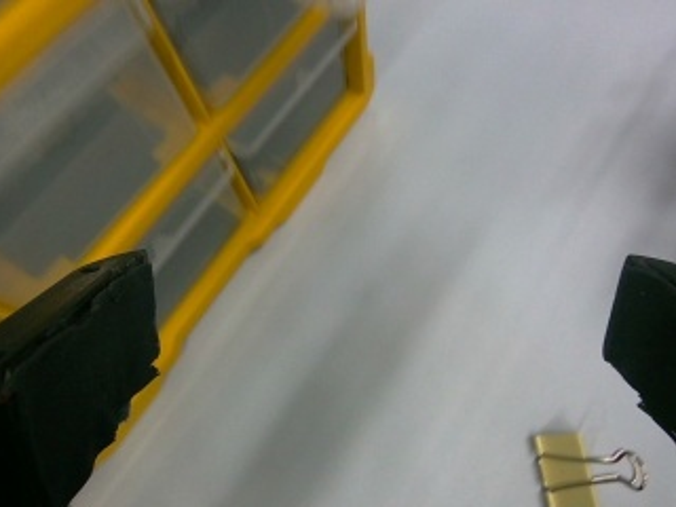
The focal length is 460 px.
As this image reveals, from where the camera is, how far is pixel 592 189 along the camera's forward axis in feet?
1.07

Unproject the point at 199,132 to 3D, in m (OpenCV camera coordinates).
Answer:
(-0.068, -0.059, 0.224)

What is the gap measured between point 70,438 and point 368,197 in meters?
0.29

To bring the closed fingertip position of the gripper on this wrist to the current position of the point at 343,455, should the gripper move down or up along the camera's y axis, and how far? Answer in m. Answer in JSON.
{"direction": "down", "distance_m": 0.115}

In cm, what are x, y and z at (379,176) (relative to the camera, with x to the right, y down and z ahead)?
(3.1, -5.8, 34.4)

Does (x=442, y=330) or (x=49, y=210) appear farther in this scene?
(x=442, y=330)

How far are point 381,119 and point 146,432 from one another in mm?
279

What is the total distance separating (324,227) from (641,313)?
262 mm

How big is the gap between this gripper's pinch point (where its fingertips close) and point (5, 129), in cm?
12.6

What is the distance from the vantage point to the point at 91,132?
170 mm

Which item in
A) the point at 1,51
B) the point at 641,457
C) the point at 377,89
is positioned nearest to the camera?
the point at 1,51

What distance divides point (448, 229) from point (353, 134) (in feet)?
0.35

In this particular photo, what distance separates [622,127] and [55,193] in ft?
1.21

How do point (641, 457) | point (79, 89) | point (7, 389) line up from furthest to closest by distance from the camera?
point (641, 457), point (79, 89), point (7, 389)

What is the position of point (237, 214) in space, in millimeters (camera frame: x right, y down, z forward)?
(-66, -26, 301)

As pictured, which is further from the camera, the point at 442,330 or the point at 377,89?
the point at 377,89

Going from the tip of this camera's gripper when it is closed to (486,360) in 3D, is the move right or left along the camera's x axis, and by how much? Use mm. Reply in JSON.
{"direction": "right", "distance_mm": 85}

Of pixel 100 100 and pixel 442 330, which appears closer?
pixel 100 100

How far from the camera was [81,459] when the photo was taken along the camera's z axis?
0.07 meters

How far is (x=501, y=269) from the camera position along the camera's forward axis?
311 millimetres

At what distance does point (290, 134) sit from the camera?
0.990 ft

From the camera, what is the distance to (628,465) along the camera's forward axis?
0.859ft

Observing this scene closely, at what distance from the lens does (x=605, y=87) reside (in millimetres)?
356

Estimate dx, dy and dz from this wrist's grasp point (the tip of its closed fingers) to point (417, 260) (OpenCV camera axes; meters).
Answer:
(0.045, -0.002, 0.204)

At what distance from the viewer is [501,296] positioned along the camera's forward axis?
0.30m

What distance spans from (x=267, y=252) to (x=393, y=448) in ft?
0.51

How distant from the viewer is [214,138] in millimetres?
230
